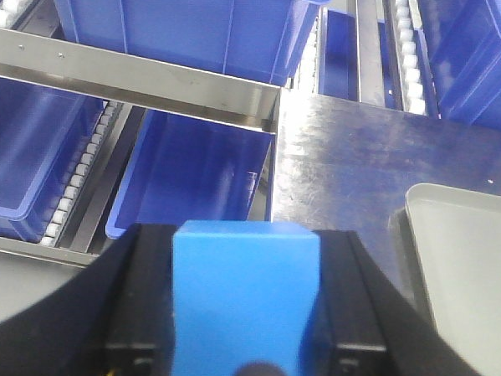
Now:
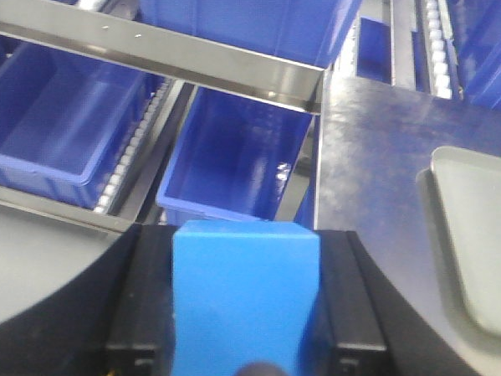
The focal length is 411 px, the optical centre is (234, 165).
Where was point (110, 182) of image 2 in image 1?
[60, 207]
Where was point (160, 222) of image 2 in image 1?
hidden
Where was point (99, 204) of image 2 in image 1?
[47, 234]
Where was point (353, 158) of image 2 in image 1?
[313, 205]
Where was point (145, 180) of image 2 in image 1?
[101, 201]
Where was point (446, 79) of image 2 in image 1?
[419, 87]
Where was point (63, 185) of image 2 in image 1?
[0, 220]
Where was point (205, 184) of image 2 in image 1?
[167, 202]
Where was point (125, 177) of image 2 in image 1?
[77, 200]
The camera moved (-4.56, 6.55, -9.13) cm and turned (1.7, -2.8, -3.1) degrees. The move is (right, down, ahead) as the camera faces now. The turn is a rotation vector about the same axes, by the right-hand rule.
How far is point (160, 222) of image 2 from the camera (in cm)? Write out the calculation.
Same point in image 1: hidden, so can't triangulate
Depth ≈ 108.5 cm
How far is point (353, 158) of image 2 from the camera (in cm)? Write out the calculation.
Same point in image 1: (313, 205)
Lens distortion: small
Corrected for the turn = (313, 205) rotated by (-1.7, 2.8, 3.1) degrees = (332, 223)
Disparity in y = 223 - 158 = 65 px
Pixels from centre = 223 - 165 = 58 px
Depth = (focal length × move down - pixels from centre × move ahead) / disparity = (411 × 6.55 - 58 × (-9.13)) / 65 = (2692.05 - (-529.54)) / 65 = 3221.59 / 65 = 49.6 cm
